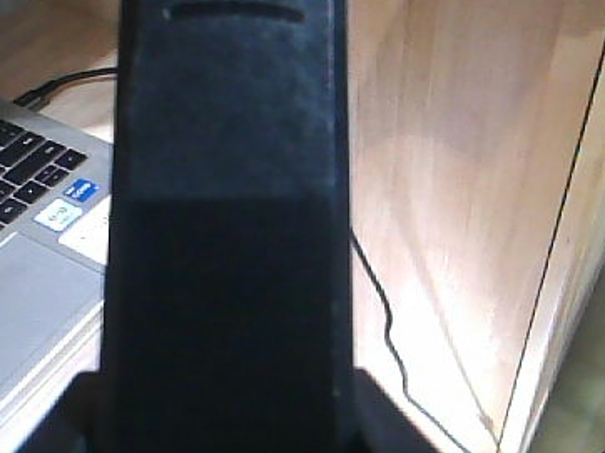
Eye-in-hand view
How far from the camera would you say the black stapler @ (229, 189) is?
approximately 9.6cm

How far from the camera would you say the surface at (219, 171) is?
approximately 9.7cm

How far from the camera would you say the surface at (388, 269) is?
approximately 90.0cm

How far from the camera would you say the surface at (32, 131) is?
approximately 55.9cm

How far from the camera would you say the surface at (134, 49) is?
approximately 10.1cm

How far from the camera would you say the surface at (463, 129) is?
approximately 73.6cm

